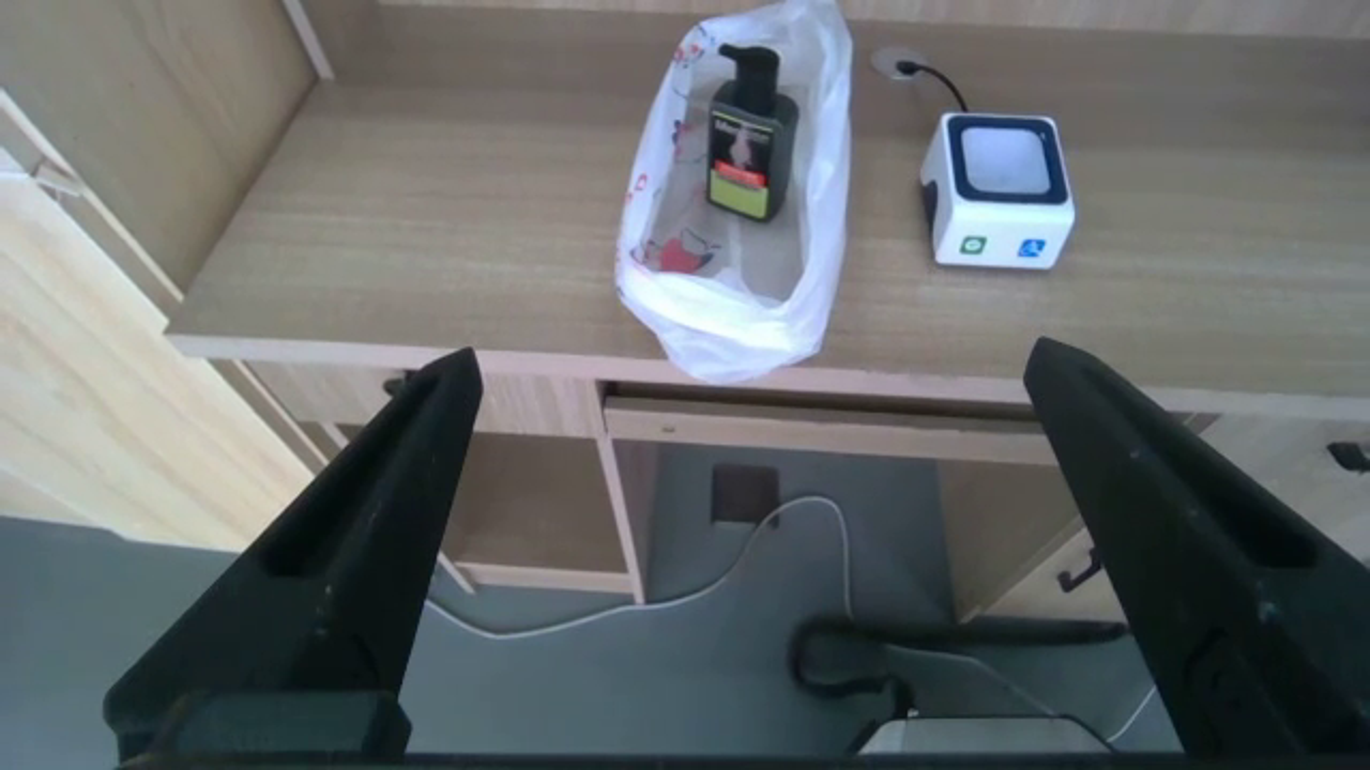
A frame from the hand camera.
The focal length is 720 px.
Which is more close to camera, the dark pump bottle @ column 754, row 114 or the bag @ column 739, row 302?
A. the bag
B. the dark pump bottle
A

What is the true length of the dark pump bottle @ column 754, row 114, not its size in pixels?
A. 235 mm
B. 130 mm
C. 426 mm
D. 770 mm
B

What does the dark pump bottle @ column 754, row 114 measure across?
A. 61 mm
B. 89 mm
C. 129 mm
A

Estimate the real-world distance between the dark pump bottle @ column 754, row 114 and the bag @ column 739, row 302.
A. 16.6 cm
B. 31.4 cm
A

